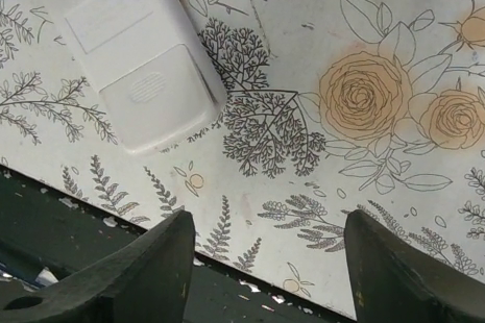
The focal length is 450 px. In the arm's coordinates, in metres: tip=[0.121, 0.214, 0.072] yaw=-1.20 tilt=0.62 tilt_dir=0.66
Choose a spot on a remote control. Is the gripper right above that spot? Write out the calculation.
Remote control: at (139, 56)
Going straight down, the gripper lands at: (300, 163)
Offset right in the image ≈ -0.068 m
Offset up in the image ≈ 0.051 m
Image right, in the arm's axes = (cos(yaw), sin(yaw)) = (cos(-1.20), sin(-1.20)) = (0.362, -0.932)
Image up, in the arm's axes = (-sin(yaw), cos(yaw)) = (0.932, 0.362)
Move = offset right × image right + offset up × image up = -0.068 × (0.362, -0.932) + 0.051 × (0.932, 0.362) = (0.023, 0.082) m
Goal = tip + move = (0.121, 0.214) + (0.023, 0.082) = (0.144, 0.296) m
Distance to move = √(0.023² + 0.082²) = 0.085 m
Lined up (within 0.02 m)? 0.085 ≥ 0.02, so no
